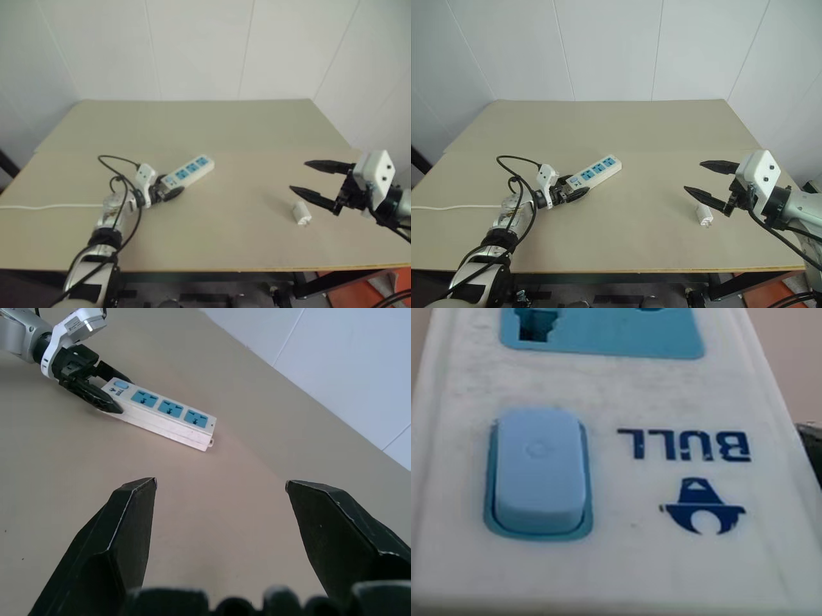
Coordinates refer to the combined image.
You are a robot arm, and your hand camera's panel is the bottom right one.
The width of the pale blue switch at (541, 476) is 0.012 m.
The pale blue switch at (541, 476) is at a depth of 0.071 m.
